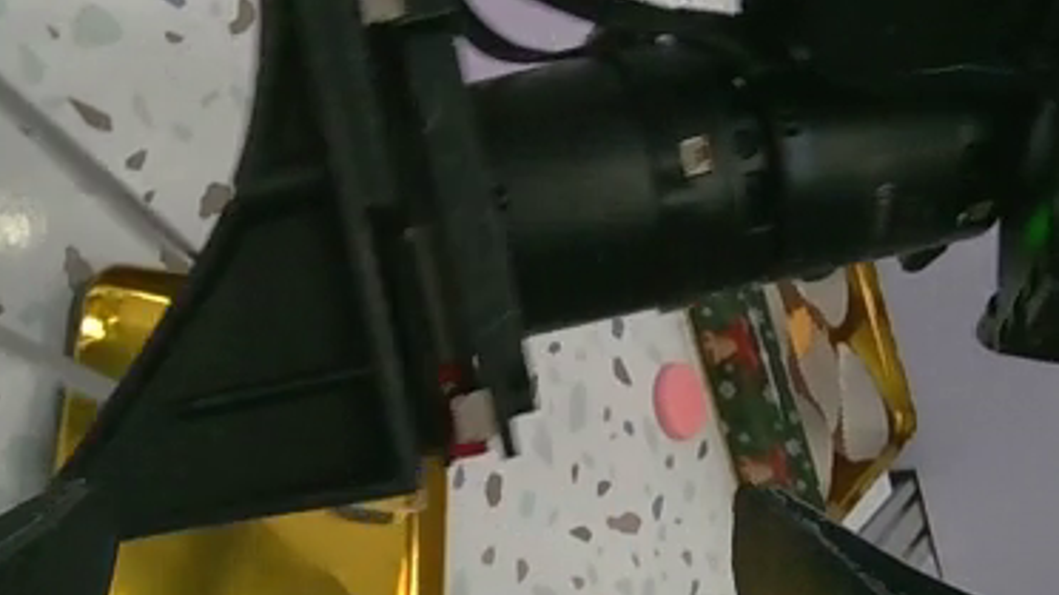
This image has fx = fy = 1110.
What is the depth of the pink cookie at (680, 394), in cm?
66.3
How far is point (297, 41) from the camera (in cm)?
20.4
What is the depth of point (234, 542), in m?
0.41
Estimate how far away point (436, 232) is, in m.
0.20
